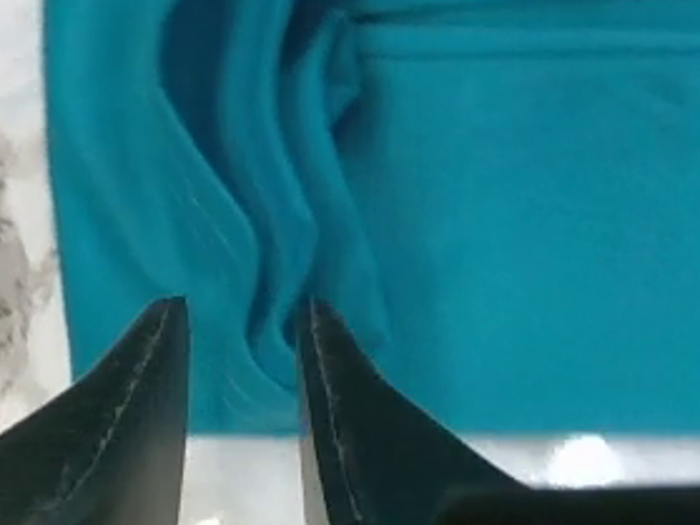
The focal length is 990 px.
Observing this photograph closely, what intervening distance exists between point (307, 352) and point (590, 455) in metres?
0.145

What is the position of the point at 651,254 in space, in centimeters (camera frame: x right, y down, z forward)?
(6.9, -0.2, 23.4)

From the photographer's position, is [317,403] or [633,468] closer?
[317,403]

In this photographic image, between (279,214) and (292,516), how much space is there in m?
0.093

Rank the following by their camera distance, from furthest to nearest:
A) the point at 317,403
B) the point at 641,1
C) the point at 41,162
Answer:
the point at 41,162, the point at 641,1, the point at 317,403

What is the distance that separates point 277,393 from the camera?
21.5 cm

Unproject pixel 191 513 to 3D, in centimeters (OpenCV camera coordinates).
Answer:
(-4.2, 6.5, 25.9)

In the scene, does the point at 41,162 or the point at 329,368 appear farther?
the point at 41,162

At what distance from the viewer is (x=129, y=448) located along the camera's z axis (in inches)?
3.65

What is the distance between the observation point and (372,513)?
74 millimetres

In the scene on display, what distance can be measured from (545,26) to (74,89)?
0.364ft

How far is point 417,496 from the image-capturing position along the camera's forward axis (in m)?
0.079

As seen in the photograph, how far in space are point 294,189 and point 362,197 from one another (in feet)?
0.137

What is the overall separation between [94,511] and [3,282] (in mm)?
196

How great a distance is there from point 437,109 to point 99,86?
0.080 m

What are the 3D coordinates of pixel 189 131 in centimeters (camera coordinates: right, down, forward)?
(-3.3, -2.7, 20.0)

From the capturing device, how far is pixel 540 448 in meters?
0.247

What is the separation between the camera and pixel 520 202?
0.773ft

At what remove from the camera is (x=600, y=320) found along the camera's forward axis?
237 mm

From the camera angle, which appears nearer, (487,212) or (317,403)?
(317,403)

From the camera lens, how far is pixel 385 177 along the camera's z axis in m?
0.238

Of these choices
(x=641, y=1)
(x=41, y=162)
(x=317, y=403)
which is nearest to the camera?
(x=317, y=403)

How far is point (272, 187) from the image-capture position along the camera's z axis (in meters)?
0.200
